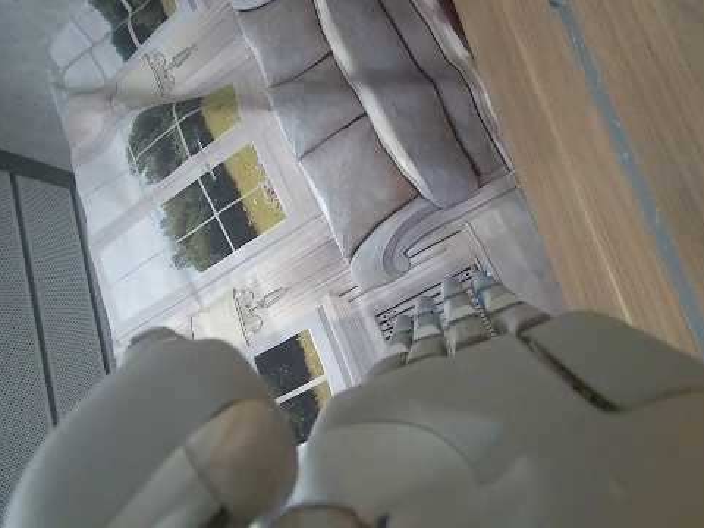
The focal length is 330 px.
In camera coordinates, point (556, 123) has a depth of 13.6 in.
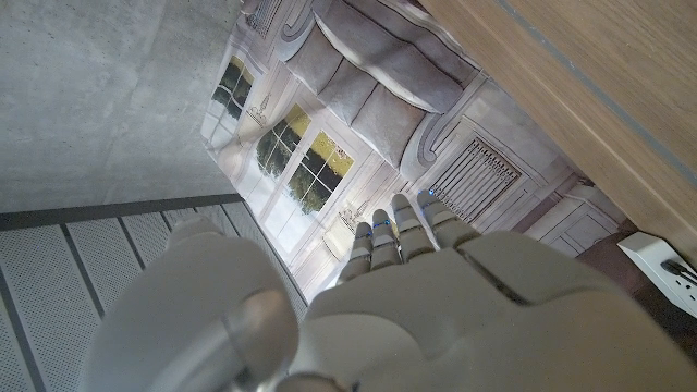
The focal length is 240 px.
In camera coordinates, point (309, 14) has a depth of 32.3 in.
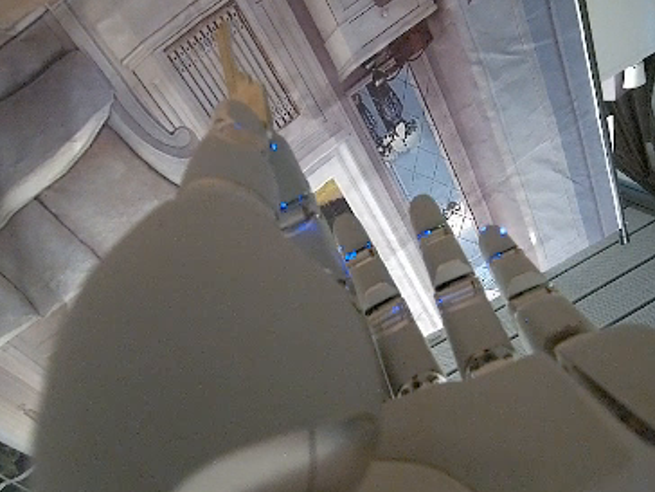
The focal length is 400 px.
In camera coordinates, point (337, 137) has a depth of 30.9 in.
